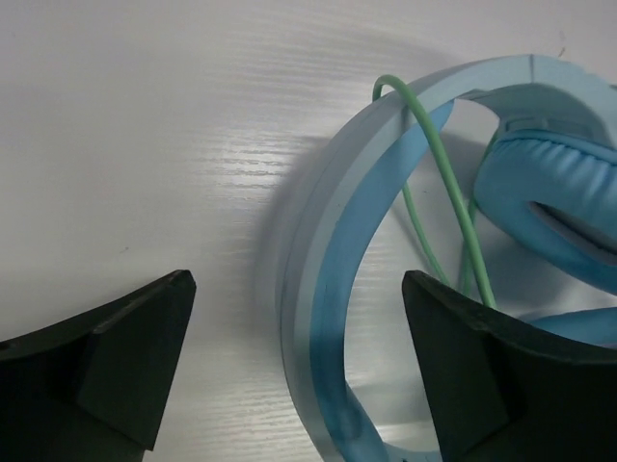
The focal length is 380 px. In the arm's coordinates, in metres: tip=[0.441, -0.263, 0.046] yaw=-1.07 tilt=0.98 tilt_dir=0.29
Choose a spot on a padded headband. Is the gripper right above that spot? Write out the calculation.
Padded headband: pixel (343, 197)
Spot straight below the gripper: (296, 277)
Gap right in the picture ≈ 0.003 m
Gap up in the picture ≈ 0.026 m
Picture right, in the arm's axes = (cos(yaw), sin(yaw)) = (cos(-1.07), sin(-1.07)) = (0.480, -0.877)
Picture up, in the arm's axes = (-sin(yaw), cos(yaw)) = (0.877, 0.480)
Move = gap right * picture right + gap up * picture up = 0.003 * (0.480, -0.877) + 0.026 * (0.877, 0.480) = (0.024, 0.010) m
New position = tip + move = (0.441, -0.263) + (0.024, 0.010) = (0.465, -0.253) m
Distance to move = sqrt(0.024^2 + 0.010^2) = 0.026 m
Lined up (within 0.02 m)? 0.026 >= 0.02, so no
